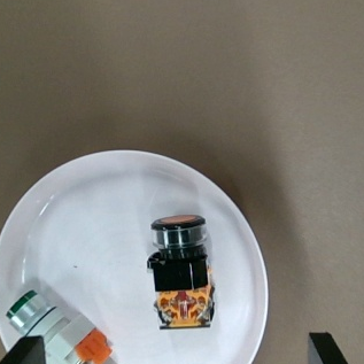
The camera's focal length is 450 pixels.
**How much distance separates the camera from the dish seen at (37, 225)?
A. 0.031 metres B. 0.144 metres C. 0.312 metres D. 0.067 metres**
C

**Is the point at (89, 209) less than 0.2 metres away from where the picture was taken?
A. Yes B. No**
B

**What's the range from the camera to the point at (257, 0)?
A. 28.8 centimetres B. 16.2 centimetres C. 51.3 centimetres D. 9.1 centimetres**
A

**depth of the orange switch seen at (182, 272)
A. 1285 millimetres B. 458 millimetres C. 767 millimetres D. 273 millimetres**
D

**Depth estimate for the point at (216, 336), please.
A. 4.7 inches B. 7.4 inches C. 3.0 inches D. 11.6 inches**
D

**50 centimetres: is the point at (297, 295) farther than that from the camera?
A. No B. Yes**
A

